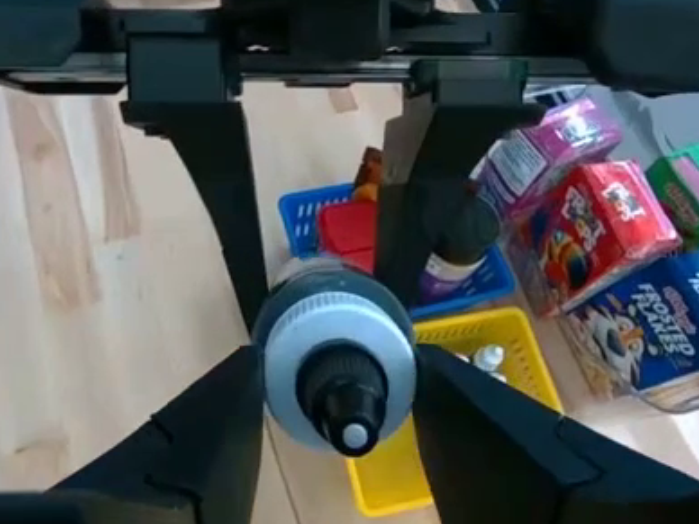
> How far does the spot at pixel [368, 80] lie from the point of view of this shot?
0.161 m
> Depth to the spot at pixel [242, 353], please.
0.099 m
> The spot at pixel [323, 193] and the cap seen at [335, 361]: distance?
0.354 m
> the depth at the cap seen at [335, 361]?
0.093 m
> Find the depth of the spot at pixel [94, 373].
0.402 m
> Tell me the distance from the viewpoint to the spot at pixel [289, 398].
0.099 m
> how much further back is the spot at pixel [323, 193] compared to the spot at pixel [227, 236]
0.285 m
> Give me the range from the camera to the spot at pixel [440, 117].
0.148 m
